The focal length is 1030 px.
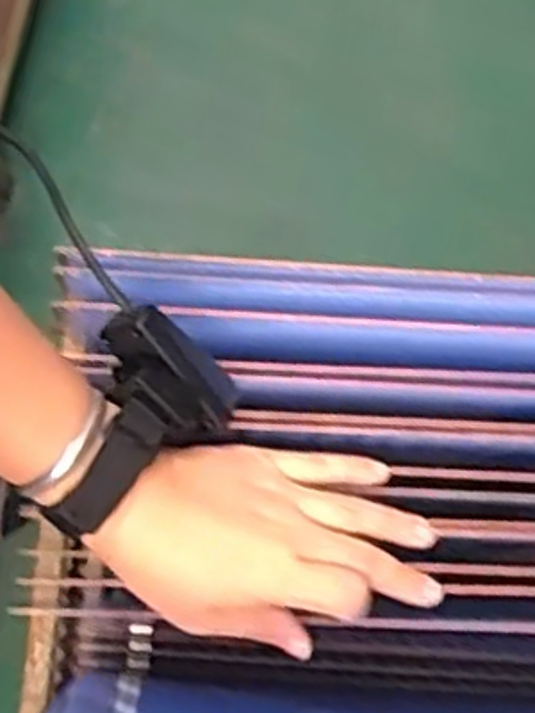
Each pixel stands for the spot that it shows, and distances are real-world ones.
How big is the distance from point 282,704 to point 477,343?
0.475 meters

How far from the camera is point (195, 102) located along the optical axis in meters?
1.432

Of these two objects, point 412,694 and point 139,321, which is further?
point 412,694

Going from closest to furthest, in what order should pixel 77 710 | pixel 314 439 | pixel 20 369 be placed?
pixel 20 369
pixel 314 439
pixel 77 710

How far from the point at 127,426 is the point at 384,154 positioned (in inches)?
41.60

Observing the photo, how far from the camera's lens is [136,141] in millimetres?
1410

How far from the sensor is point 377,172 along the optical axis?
4.750ft

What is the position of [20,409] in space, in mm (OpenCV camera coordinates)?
(-104, 21, 442)

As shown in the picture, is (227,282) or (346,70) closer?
(227,282)

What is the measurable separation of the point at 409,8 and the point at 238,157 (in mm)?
357

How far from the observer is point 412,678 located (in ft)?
3.044

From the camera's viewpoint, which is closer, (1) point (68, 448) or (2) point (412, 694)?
(1) point (68, 448)

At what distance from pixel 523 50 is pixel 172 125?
535 millimetres

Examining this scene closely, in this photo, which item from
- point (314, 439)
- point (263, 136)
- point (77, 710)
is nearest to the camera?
point (314, 439)

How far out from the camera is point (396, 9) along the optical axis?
58.59 inches

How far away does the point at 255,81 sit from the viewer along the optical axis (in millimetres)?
1455

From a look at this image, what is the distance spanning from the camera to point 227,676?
0.928 metres

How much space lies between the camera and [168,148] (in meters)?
1.418

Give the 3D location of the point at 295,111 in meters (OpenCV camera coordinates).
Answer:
(0.040, -0.356, 1.456)

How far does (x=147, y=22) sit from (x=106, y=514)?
3.660 feet

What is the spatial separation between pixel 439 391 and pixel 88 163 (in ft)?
3.135

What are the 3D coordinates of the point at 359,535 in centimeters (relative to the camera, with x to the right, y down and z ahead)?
(4.5, 8.5, 50.8)

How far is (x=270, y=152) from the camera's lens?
1439 mm
